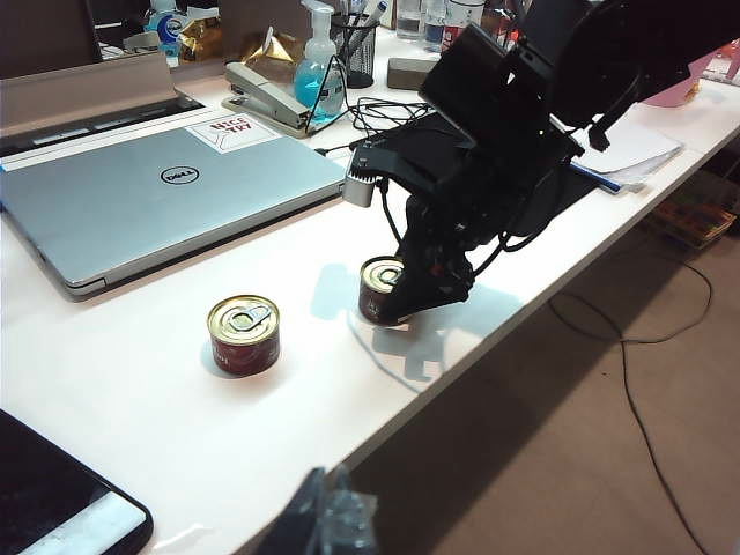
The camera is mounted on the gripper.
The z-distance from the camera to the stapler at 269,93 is 740 mm.
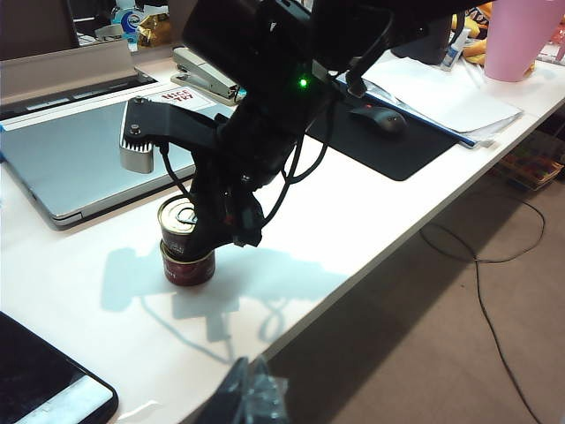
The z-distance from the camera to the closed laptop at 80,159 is 524 mm.
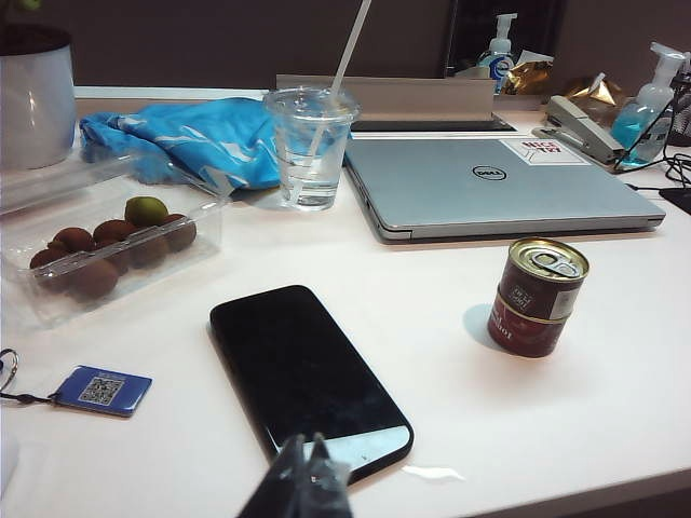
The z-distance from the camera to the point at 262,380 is 311 mm.
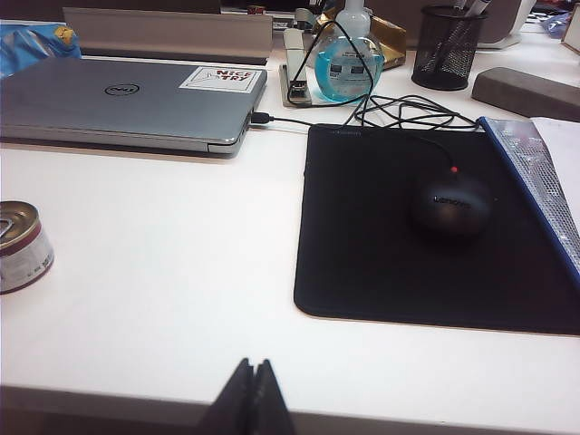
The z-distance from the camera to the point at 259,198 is 366 mm.
